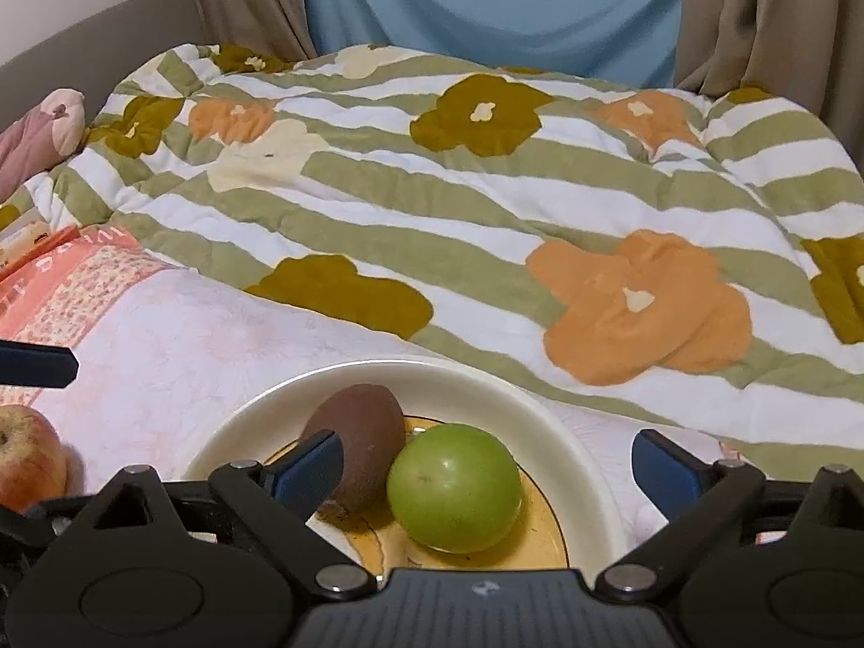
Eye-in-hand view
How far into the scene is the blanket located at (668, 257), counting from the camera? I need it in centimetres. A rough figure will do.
Roughly 58cm from the viewpoint.
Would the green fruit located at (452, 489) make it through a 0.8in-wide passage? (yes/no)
no
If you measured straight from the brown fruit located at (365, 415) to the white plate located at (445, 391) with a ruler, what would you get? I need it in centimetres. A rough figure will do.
Roughly 4cm in a straight line.
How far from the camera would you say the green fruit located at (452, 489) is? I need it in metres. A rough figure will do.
Depth: 0.17m.
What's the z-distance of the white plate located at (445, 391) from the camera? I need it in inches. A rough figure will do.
Estimated at 9in.
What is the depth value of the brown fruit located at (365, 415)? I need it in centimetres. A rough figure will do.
Somewhere near 20cm.
